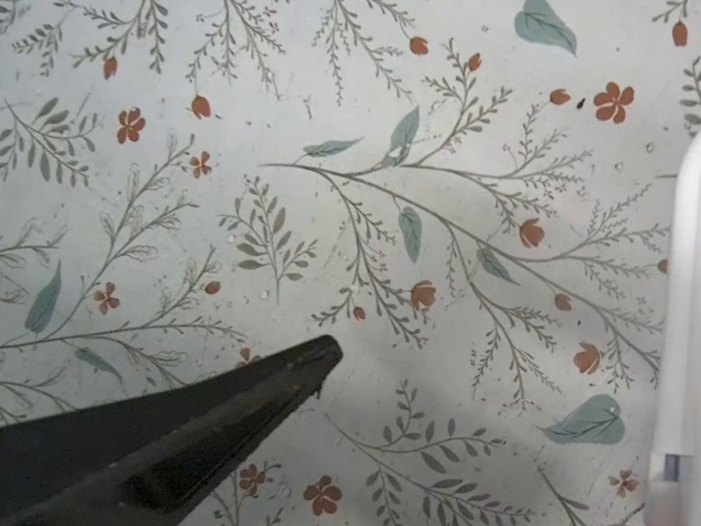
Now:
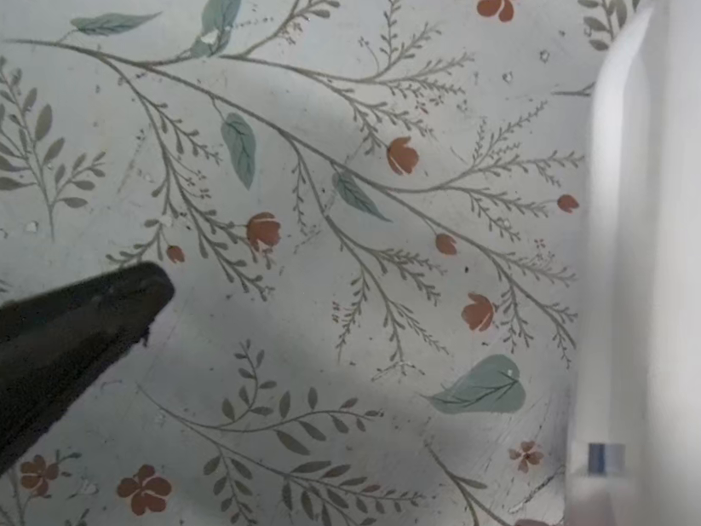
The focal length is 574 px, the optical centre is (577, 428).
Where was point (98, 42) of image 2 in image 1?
[319, 161]
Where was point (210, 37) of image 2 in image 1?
[395, 152]
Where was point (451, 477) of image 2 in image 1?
[558, 498]
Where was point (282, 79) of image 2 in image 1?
[444, 179]
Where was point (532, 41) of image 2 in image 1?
[640, 137]
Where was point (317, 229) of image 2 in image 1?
[463, 292]
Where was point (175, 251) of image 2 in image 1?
[359, 311]
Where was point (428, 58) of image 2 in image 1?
[555, 156]
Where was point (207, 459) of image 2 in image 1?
[369, 473]
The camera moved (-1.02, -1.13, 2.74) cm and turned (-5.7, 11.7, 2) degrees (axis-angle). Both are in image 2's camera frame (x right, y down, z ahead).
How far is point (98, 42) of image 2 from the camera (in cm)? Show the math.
In image 1: (319, 161)
Lens distortion: small, but non-square pixels can throw off triangulation
Depth by eye ≈ 19.1 cm
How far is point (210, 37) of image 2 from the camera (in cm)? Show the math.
In image 1: (395, 152)
Lens distortion: small, but non-square pixels can throw off triangulation
Depth by eye ≈ 19.2 cm
